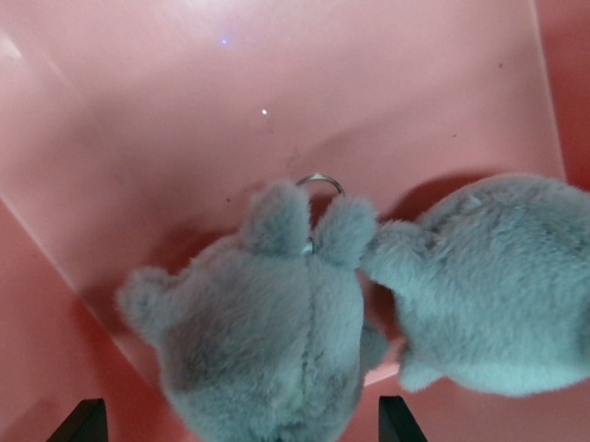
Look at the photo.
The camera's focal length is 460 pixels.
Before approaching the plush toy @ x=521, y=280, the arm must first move 88 millimetres to the right and 48 millimetres up.
